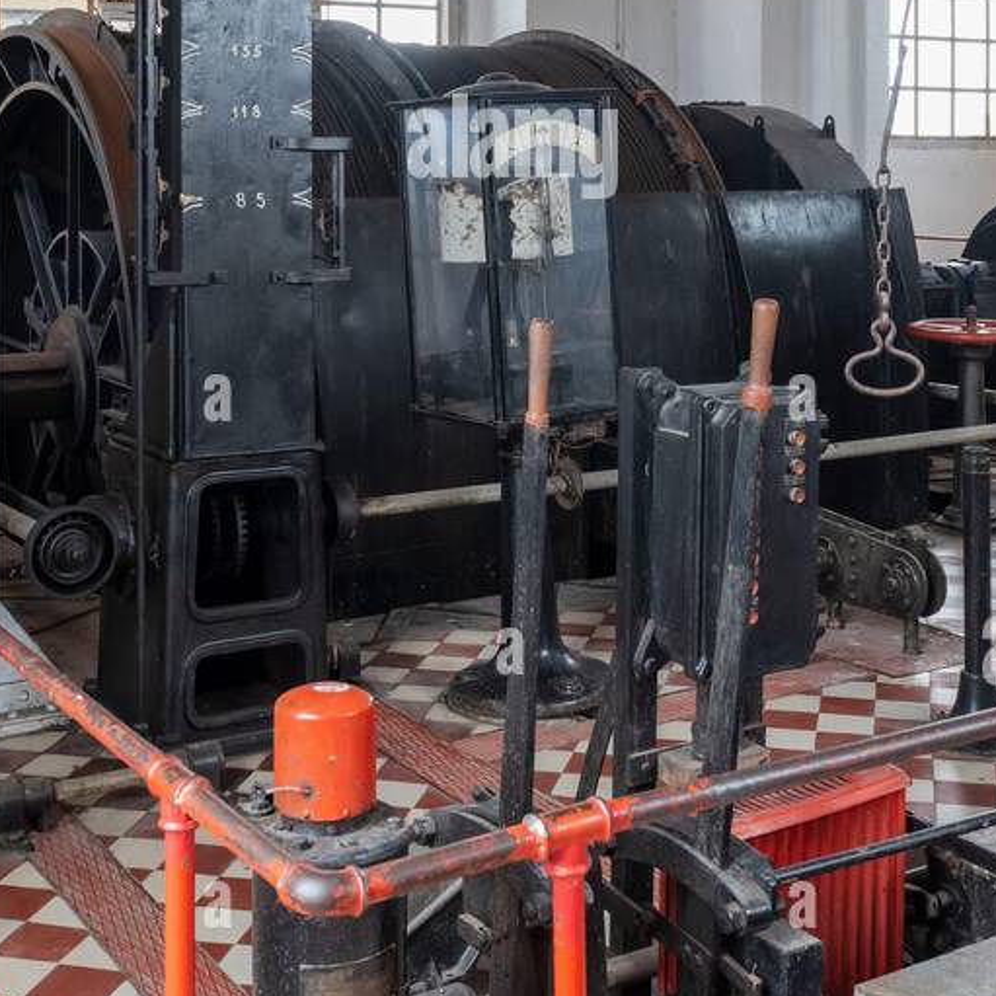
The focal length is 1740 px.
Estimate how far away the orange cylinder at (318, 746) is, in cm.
179.3
